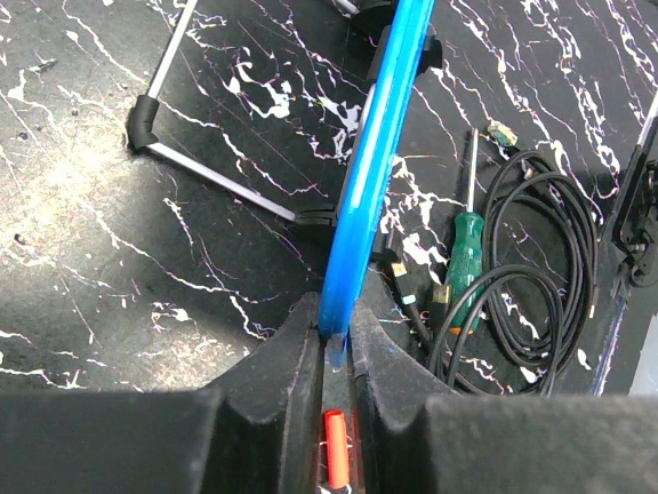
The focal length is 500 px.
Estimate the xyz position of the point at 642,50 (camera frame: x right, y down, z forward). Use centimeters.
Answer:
(36.9, -23.1, 56.4)

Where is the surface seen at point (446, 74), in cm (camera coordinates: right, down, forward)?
(9.1, -13.3, 37.7)

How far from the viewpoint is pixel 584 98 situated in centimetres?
48.5

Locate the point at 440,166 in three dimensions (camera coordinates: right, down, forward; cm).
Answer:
(8.3, -6.0, 36.6)

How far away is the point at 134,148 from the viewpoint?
9.78 inches

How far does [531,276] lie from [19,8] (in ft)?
1.158

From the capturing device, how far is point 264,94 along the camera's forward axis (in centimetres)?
29.1

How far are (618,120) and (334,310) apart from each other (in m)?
0.534

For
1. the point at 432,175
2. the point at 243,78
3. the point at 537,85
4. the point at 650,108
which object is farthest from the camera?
the point at 650,108

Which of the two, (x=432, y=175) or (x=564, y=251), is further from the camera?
(x=564, y=251)

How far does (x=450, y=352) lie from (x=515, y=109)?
21.9 cm

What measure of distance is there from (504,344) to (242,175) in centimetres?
23.9

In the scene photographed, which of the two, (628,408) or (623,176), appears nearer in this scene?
(628,408)

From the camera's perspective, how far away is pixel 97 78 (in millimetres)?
242

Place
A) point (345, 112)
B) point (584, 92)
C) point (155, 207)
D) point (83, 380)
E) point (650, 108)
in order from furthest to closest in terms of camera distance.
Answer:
1. point (650, 108)
2. point (584, 92)
3. point (345, 112)
4. point (155, 207)
5. point (83, 380)

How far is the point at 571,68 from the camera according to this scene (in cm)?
47.7

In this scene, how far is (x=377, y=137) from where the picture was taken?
0.090m

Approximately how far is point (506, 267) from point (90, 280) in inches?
10.34

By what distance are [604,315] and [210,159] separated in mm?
406

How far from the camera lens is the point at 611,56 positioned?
0.523 m

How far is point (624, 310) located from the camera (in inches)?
19.33

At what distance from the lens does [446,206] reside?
14.38 inches

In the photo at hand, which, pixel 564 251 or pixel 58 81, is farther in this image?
pixel 564 251
